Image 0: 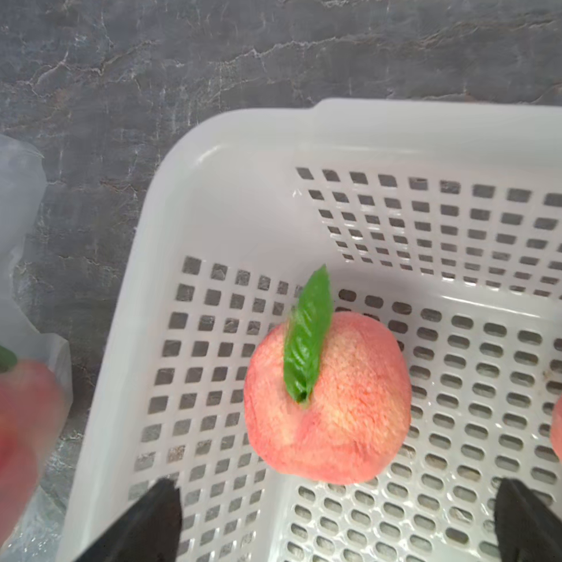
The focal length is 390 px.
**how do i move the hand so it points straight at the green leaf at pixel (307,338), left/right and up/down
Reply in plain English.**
Aiming the tool tip at the green leaf at pixel (307,338) without moving forward requires 0.01m to the left and 0.00m up.

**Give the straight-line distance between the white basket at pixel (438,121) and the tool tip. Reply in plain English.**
The distance from the fingertips to the white basket at pixel (438,121) is 0.10m.

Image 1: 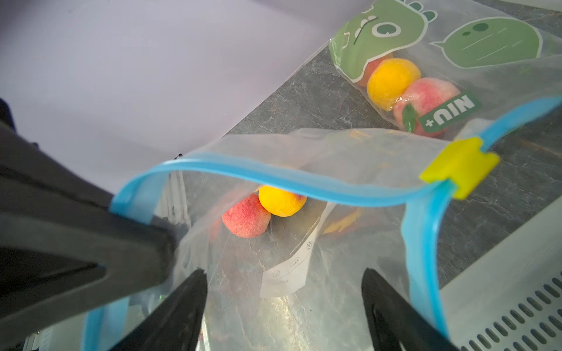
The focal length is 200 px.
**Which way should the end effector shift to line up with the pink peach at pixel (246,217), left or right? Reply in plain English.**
To bring the tool in line with the pink peach at pixel (246,217), nudge it left.

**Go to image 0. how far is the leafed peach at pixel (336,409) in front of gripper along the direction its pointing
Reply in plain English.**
Measured along the approach axis, the fingertips are short of the leafed peach at pixel (336,409) by 0.05m.

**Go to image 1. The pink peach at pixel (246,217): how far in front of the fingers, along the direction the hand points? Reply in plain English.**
The forward offset of the pink peach at pixel (246,217) from the gripper's fingertips along the gripper's pointing direction is 0.17m.

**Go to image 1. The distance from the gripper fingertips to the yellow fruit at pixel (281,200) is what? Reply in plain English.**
Straight-line range from the fingertips to the yellow fruit at pixel (281,200): 0.18m.

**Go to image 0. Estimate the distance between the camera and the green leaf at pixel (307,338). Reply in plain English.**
The green leaf at pixel (307,338) appears at a camera distance of 0.15m.

